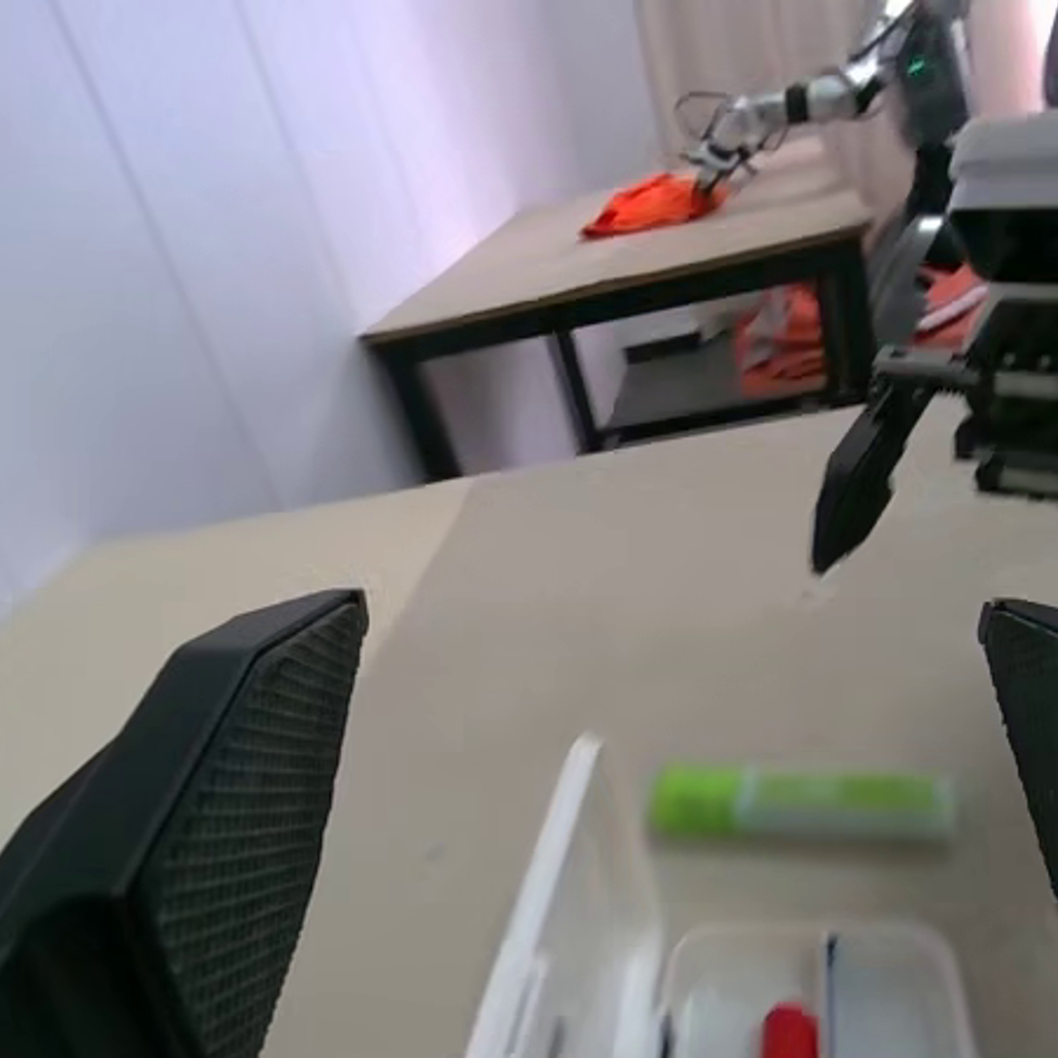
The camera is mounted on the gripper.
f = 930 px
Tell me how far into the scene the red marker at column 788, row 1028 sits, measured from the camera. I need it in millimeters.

262 millimeters.

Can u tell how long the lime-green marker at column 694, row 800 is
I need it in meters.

0.115 meters.

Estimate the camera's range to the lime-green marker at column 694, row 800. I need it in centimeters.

36.7 centimeters.

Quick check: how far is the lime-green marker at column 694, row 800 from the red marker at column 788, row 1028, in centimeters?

11.3 centimeters.

